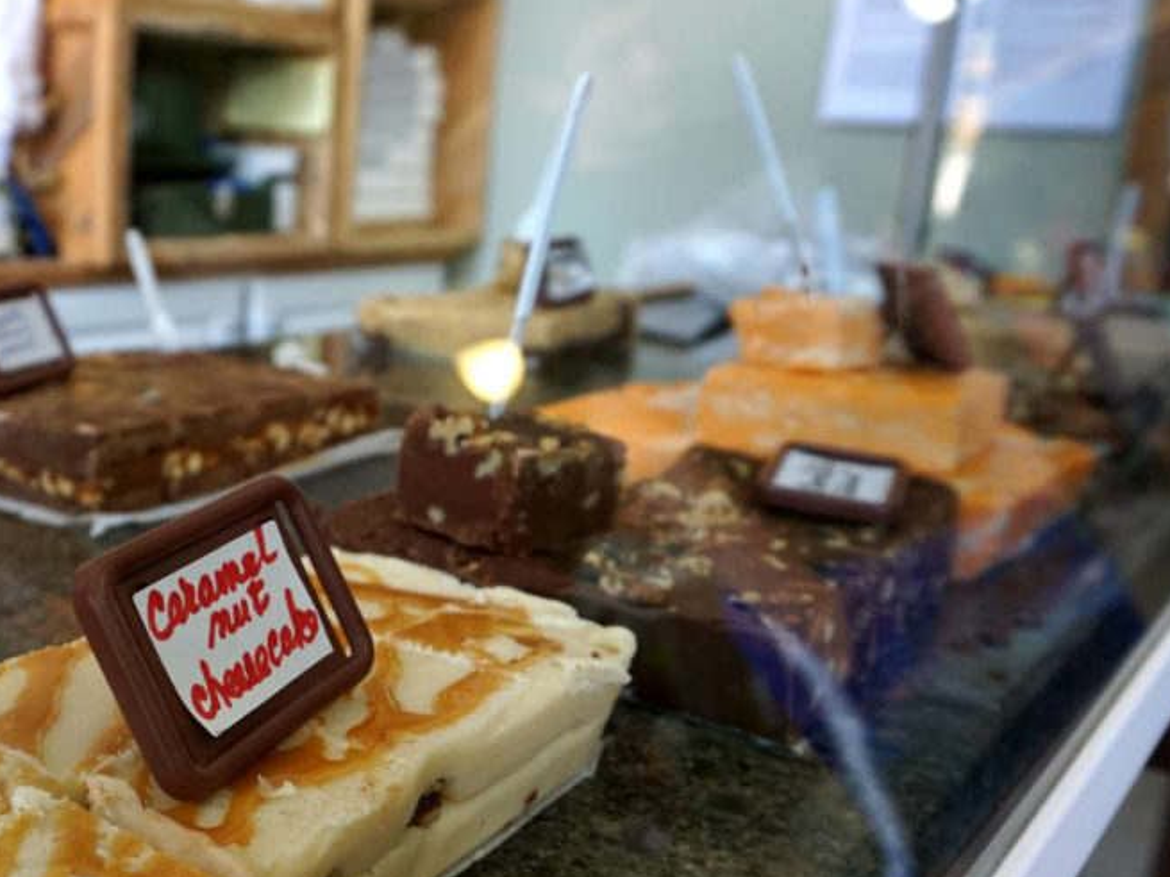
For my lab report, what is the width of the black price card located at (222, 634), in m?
My estimate is 0.088 m.
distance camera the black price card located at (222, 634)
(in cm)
It's 57.8 cm away.
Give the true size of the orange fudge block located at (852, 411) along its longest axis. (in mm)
About 157 mm, I think.
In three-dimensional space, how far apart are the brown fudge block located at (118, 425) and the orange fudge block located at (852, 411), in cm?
They're about 38.1 cm apart.
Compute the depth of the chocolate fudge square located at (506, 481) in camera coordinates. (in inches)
Approximately 29.7 in.
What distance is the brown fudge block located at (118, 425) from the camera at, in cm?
About 90.7 cm from the camera.
